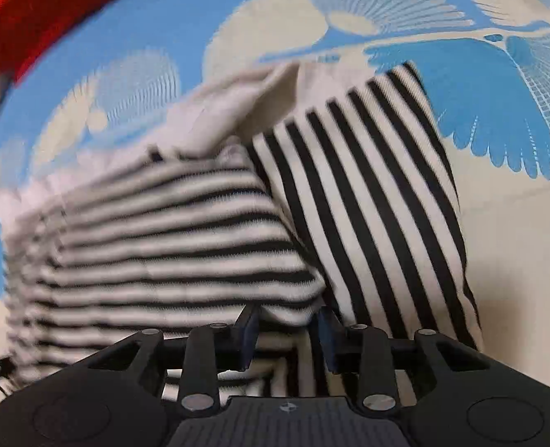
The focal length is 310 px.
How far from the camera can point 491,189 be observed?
16.6 cm

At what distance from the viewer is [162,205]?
0.630 ft

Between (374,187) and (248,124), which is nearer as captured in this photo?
(374,187)

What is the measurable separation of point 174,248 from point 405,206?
13.9 cm

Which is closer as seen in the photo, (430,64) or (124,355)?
(124,355)

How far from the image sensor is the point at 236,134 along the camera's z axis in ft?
0.666

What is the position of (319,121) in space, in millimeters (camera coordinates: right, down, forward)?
(30, -69, 200)

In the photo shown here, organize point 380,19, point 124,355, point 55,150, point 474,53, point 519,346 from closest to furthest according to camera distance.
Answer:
1. point 124,355
2. point 519,346
3. point 474,53
4. point 380,19
5. point 55,150

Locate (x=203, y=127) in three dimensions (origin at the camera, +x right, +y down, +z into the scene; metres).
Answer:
(-0.047, -0.064, 0.195)

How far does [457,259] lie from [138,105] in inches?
12.92

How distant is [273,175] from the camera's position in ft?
0.652

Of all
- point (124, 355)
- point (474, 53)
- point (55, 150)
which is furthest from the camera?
point (55, 150)

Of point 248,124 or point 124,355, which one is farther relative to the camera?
point 248,124

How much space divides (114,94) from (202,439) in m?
0.394

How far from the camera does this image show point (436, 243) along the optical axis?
0.151 m

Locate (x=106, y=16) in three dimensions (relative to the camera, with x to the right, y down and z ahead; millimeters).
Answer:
(-352, -433, 461)

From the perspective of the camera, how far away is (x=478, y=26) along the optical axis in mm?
207

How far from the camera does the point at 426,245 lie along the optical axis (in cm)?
15.3

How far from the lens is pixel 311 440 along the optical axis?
45 mm

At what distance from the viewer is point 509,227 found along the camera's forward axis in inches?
6.12

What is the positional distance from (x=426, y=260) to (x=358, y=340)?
8.3 cm

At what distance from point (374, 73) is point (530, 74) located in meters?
0.149

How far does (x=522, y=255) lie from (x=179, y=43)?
401 mm
